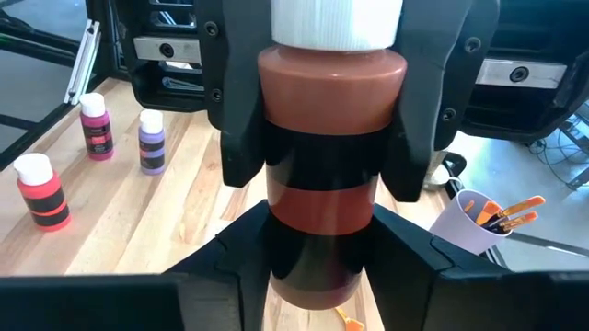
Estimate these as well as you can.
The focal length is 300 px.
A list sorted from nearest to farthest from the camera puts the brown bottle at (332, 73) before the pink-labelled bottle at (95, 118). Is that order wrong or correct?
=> Correct.
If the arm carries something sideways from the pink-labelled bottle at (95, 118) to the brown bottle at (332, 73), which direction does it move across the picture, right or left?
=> Right.
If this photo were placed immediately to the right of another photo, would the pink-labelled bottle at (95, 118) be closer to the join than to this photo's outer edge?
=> Yes.
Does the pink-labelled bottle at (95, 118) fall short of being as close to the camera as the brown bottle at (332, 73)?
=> Yes.
